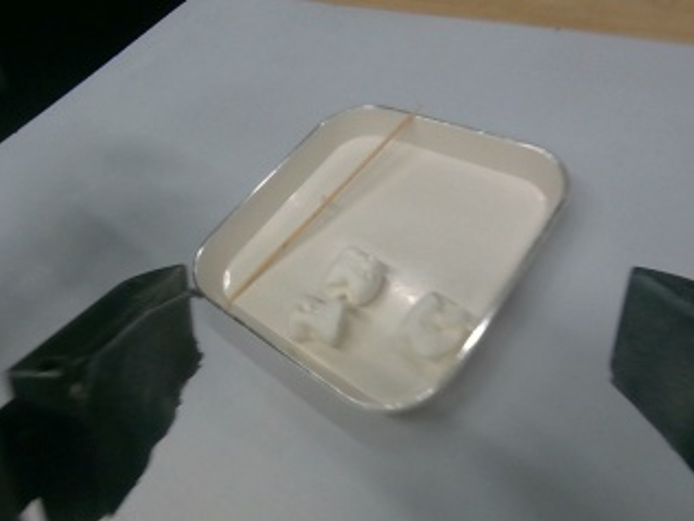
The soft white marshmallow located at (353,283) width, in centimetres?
2.6 cm.
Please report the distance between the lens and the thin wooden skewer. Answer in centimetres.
27.2 cm.
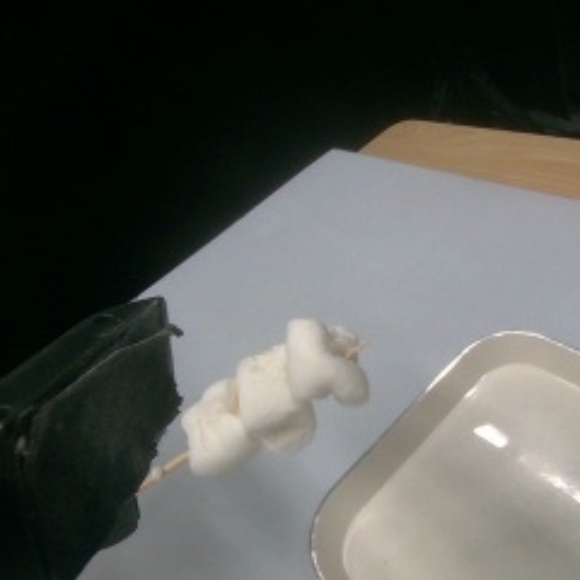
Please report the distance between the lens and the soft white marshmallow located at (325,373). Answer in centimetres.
13.3 cm.
